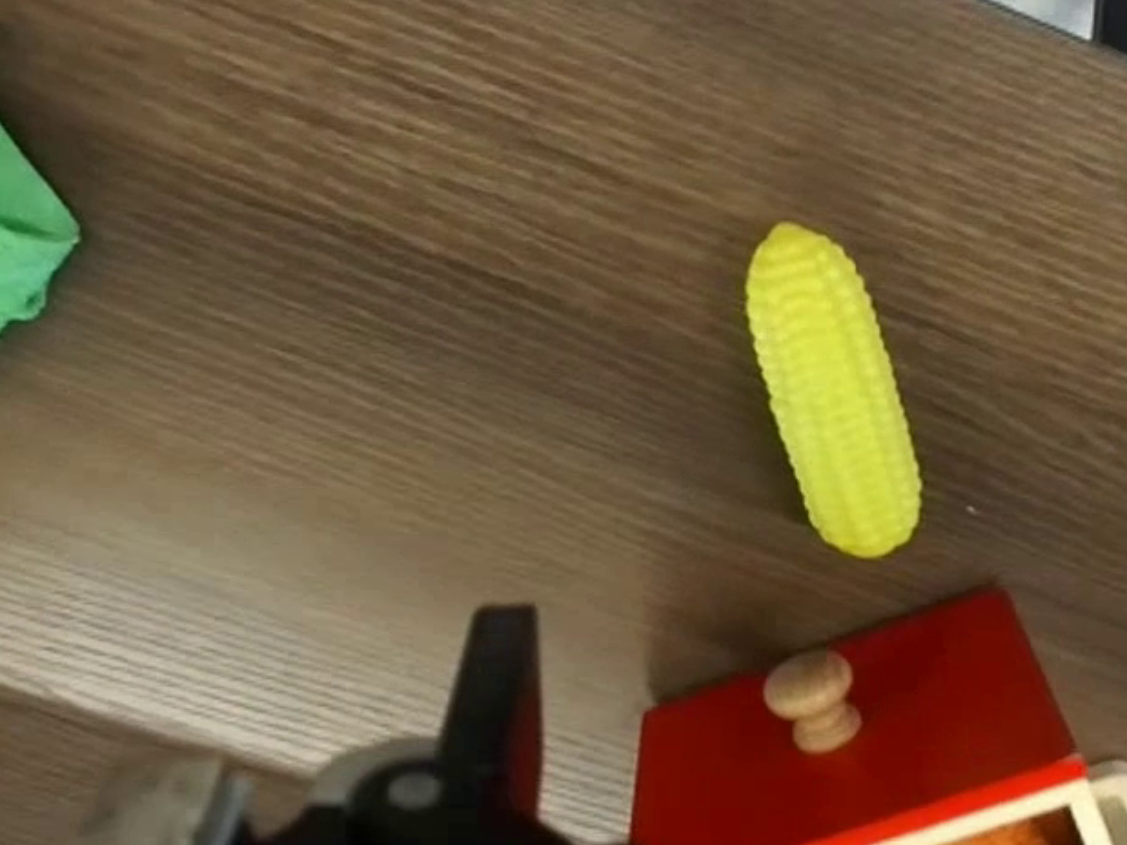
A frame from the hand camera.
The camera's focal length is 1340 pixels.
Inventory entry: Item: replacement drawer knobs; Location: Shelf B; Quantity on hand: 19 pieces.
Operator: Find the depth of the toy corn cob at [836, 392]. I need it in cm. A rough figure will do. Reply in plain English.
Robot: Somewhere near 33 centimetres.
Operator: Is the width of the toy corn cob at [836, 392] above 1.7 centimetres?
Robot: Yes
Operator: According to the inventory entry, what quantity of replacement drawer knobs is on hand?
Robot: The quantity of replacement drawer knobs on hand is 19 pieces.
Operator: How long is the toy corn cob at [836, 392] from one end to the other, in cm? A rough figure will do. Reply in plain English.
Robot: Approximately 9 centimetres.
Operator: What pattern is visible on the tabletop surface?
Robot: The tabletop has a streaked brown wood-grain pattern.
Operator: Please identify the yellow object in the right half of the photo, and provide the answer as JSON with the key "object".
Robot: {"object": "toy corn cob"}
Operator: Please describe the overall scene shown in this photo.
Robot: The photo shows a brown wood-grain surface with a yellow toy corn cob lying on it. A red box-like piece with a wooden knob is at the lower right, and part of a green item appears at the left edge. Dark, blurred parts of what appears to be a gripper are visible at the bottom.
